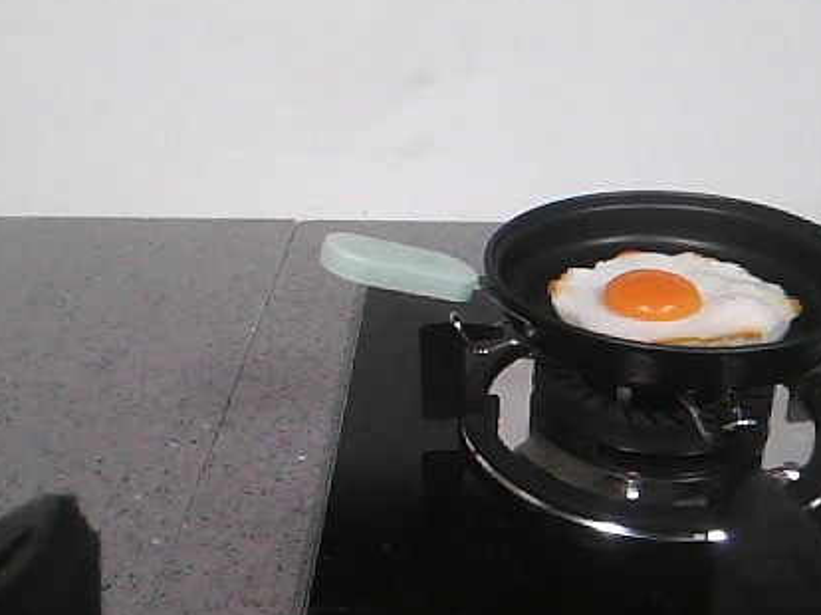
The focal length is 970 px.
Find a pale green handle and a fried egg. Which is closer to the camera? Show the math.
Pale green handle: pixel (365, 260), depth ≈ 36.4 cm
Fried egg: pixel (697, 300), depth ≈ 42.2 cm
Compare the depths: 36.4 < 42.2
Answer: pale green handle
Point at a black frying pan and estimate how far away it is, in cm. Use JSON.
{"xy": [582, 231], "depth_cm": 50.0}
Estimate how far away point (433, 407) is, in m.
0.447
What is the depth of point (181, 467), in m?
0.447
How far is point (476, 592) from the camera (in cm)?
37.1
